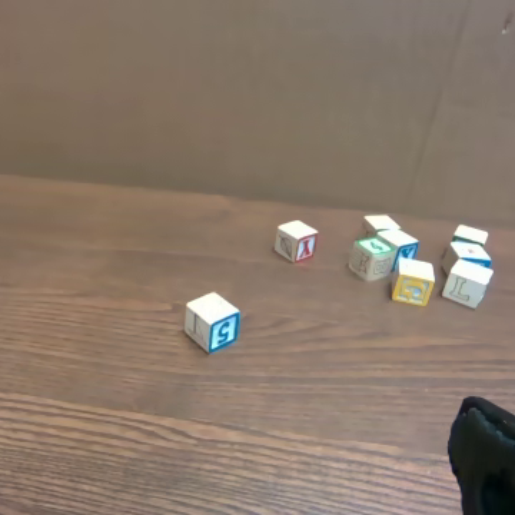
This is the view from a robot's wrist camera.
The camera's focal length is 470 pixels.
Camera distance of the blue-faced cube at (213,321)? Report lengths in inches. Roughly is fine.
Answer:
14 in, roughly.
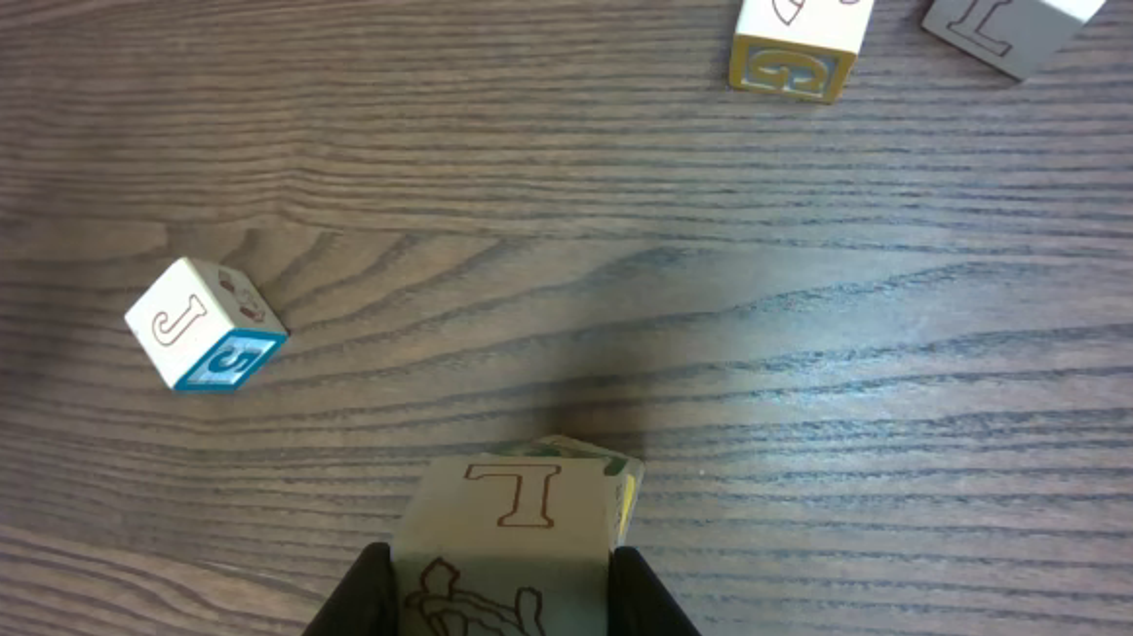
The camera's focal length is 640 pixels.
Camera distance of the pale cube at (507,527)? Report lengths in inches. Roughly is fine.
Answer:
3 in, roughly.
